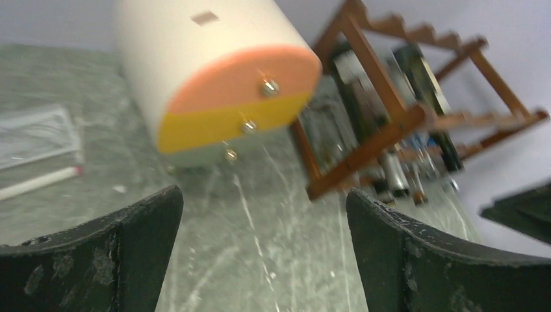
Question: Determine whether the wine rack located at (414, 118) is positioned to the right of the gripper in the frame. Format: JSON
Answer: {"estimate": true}

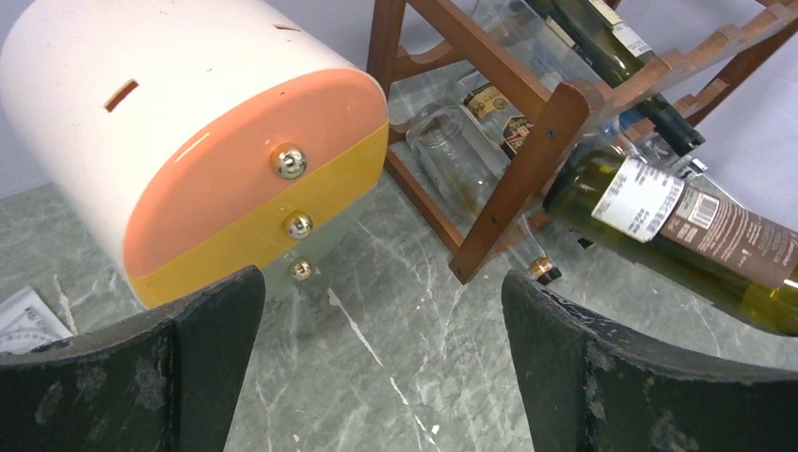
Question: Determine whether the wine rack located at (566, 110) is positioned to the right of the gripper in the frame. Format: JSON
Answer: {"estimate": true}

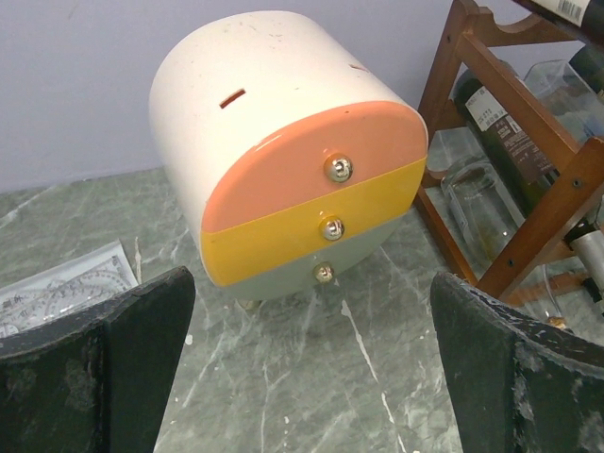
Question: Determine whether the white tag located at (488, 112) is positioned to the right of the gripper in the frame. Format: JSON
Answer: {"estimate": true}

